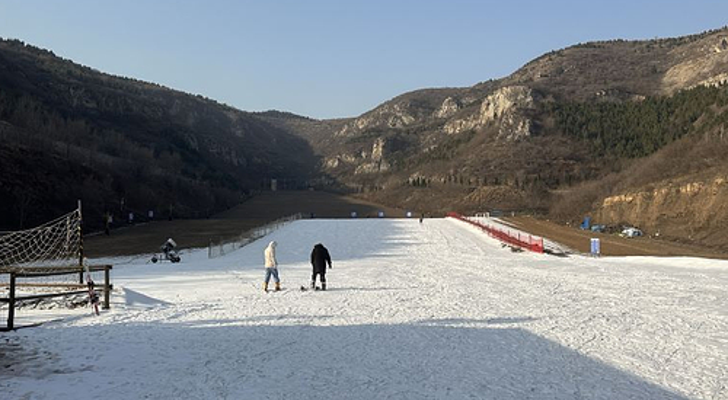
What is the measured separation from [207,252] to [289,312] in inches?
975

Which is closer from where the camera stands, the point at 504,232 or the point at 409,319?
the point at 409,319

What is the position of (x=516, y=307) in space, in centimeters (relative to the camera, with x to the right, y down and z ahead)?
(455, 322, 1670)

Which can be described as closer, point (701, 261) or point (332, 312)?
point (332, 312)

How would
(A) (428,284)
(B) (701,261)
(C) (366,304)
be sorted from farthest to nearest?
(B) (701,261) → (A) (428,284) → (C) (366,304)

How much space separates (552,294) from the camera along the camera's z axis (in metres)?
19.4

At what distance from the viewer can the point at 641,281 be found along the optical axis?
893 inches

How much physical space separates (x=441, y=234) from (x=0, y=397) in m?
46.5

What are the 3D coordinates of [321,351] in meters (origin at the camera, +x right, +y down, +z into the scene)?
(-0.87, 3.07, 11.46)

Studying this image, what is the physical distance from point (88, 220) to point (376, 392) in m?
69.5

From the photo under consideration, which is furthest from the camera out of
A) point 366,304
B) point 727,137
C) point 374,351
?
point 727,137

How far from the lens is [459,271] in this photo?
2838 centimetres

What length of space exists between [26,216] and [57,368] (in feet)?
202

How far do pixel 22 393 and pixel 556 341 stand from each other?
1003cm

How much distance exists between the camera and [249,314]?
15.6 m

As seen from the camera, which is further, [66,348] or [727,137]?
[727,137]

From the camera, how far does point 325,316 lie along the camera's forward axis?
15.3 metres

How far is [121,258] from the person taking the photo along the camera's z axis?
37.4 metres

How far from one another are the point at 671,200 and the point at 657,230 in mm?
3884

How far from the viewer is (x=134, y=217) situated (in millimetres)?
79831

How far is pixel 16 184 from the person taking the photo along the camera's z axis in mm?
66631

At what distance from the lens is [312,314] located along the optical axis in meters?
15.5

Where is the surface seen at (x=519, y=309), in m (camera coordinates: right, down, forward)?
(4.56, 3.21, 16.43)
